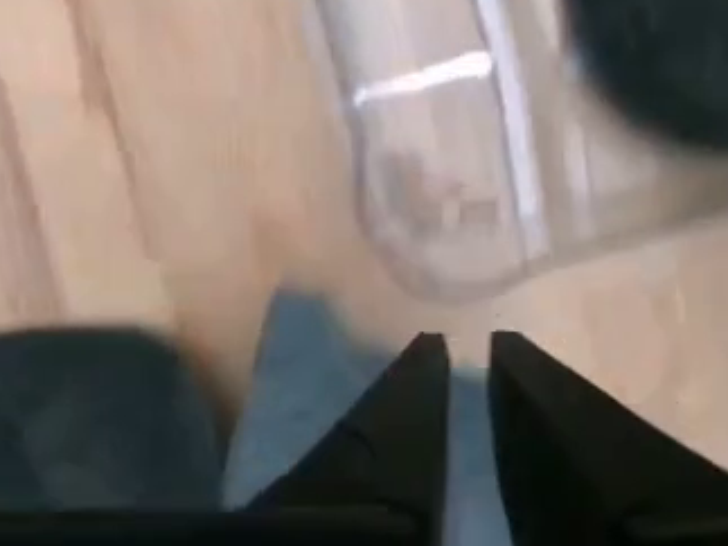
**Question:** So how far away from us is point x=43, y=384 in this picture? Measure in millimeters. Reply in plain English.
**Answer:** Measured from the camera, point x=43, y=384 is 328 millimeters away.

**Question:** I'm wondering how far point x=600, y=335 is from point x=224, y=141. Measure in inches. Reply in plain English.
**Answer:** Going straight from point x=224, y=141 to point x=600, y=335 covers 7.8 inches.

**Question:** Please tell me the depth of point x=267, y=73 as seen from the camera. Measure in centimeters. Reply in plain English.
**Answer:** Point x=267, y=73 lies at roughly 33.5 centimeters from the camera.

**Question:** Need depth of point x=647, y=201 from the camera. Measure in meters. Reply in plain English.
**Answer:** Point x=647, y=201 is at a depth of 0.337 meters.

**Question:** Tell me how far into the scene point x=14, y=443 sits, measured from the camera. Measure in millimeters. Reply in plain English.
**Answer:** The distance between the lens and point x=14, y=443 is 312 millimeters.

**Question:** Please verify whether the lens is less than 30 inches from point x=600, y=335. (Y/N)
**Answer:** Y

